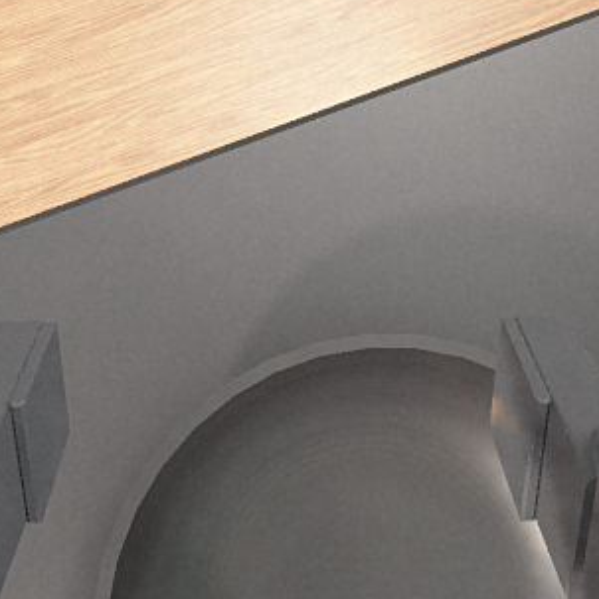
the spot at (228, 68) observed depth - 852 millimetres
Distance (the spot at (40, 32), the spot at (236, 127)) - 191 millimetres
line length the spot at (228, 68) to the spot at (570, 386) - 758 millimetres
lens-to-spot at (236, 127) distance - 852 millimetres
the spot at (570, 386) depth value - 133 millimetres
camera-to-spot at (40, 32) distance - 831 millimetres
